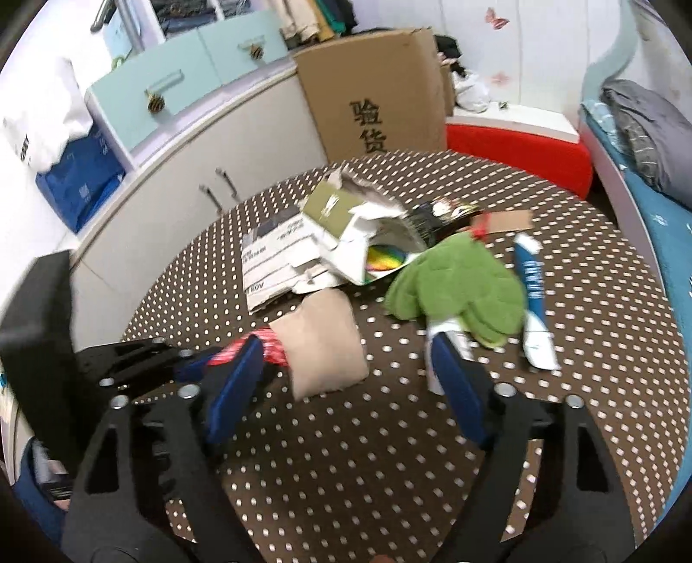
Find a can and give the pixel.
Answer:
[438, 328]

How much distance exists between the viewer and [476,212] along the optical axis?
18.1cm

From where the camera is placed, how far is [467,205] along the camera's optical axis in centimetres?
19.2

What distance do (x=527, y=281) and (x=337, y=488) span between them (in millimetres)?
170

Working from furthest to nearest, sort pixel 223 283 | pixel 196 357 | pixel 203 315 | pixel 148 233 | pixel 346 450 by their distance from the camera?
1. pixel 148 233
2. pixel 223 283
3. pixel 203 315
4. pixel 196 357
5. pixel 346 450

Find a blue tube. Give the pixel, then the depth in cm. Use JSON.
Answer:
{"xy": [533, 294], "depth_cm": 13.6}

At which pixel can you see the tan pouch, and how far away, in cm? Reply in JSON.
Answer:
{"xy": [325, 342], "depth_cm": 15.4}

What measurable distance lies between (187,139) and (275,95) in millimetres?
367

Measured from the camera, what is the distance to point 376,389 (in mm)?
144

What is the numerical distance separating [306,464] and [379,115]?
950 mm

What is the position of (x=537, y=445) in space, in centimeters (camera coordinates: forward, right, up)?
(9.4, 10.5, -9.9)

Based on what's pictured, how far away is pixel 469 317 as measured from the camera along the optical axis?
0.14 meters

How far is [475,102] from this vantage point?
991 millimetres

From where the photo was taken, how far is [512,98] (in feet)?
3.37

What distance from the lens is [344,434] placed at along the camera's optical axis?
0.13m

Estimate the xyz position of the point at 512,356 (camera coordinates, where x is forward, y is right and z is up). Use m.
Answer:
(0.132, 0.099, -0.054)

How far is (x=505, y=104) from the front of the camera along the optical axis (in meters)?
1.03

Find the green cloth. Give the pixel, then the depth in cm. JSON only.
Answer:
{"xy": [463, 289], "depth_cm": 13.8}

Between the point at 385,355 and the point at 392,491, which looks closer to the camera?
the point at 392,491

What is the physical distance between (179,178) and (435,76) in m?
0.90

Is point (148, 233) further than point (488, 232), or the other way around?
point (148, 233)
